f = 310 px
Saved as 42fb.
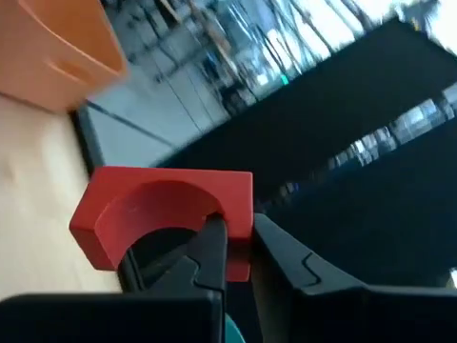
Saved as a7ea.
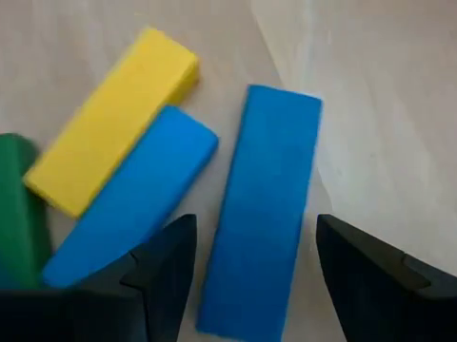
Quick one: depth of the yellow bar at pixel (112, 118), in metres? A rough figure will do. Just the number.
0.1
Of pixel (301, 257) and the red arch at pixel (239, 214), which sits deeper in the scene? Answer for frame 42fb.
red arch at pixel (239, 214)
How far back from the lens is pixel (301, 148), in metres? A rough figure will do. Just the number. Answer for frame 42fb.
1.3
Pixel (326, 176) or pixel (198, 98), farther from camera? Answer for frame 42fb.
pixel (198, 98)
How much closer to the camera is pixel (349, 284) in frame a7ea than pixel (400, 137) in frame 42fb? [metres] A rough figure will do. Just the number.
1.1
